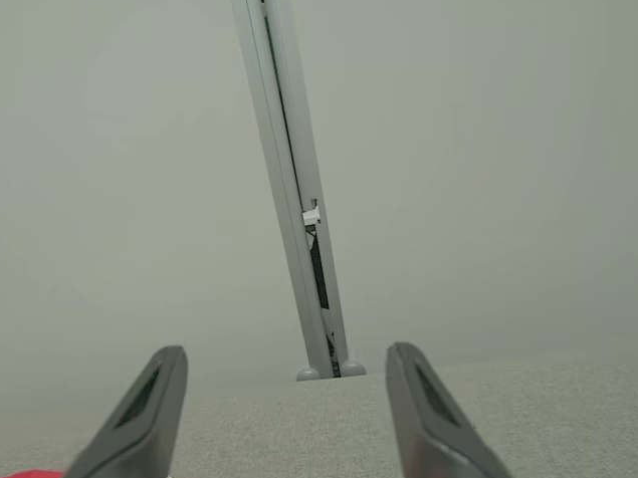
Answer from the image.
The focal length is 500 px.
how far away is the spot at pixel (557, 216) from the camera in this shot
68.7 centimetres.
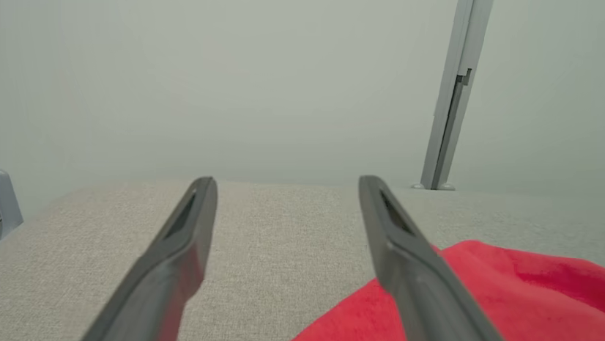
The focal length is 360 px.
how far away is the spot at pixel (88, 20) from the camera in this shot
63.7 centimetres.
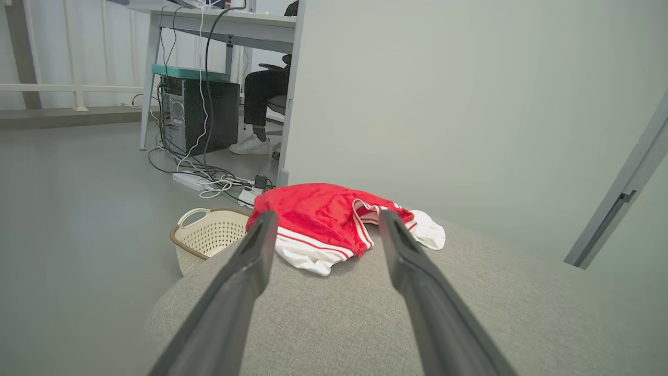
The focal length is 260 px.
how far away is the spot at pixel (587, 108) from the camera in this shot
58.6 centimetres.
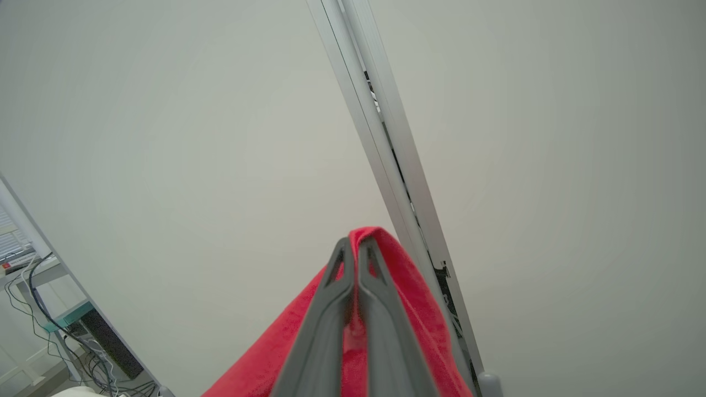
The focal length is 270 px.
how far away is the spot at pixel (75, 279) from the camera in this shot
75.3 centimetres.
